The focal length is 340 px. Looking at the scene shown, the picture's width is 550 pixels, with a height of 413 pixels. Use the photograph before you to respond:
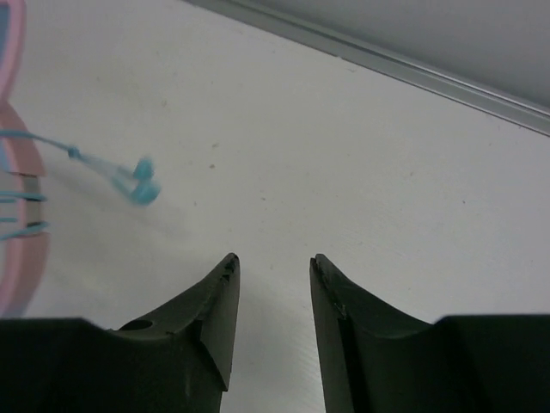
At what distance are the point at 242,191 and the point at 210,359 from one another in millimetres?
288

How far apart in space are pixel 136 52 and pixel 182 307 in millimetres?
452

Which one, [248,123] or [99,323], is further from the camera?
[248,123]

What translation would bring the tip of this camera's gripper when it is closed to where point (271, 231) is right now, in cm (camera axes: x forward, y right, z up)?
(19.9, -0.3, 0.0)

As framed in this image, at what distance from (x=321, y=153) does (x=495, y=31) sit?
24.3 cm

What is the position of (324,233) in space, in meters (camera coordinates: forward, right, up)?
(0.344, 0.048, -0.025)

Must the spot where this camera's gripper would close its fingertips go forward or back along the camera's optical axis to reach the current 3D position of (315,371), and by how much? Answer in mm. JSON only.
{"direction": "forward", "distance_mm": 151}

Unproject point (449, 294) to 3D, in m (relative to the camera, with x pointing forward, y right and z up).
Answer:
(0.317, 0.162, -0.081)

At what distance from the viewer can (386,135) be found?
0.383 m

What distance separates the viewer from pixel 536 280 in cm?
31.8

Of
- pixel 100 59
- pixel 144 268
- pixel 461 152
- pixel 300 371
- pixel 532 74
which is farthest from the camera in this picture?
pixel 100 59

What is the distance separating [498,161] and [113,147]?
43.0 centimetres

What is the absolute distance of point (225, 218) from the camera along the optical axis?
0.355 meters

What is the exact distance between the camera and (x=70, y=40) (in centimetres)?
45.7

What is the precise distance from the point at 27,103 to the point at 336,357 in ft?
1.622

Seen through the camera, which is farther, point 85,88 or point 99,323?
point 85,88

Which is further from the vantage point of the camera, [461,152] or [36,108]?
[36,108]

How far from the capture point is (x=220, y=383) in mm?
100

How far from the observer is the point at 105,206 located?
365 millimetres

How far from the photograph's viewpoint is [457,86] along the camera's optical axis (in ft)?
1.365

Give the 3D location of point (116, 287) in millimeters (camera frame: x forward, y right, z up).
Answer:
(334, -158, -78)

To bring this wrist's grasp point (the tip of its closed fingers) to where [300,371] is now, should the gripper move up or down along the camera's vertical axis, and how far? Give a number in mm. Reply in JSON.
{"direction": "down", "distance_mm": 121}

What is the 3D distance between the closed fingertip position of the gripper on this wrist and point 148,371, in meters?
0.098

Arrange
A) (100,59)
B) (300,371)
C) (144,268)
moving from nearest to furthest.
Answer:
(300,371)
(144,268)
(100,59)

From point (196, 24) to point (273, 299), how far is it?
1.241ft

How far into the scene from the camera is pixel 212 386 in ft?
0.288

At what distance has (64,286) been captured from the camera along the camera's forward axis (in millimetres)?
337
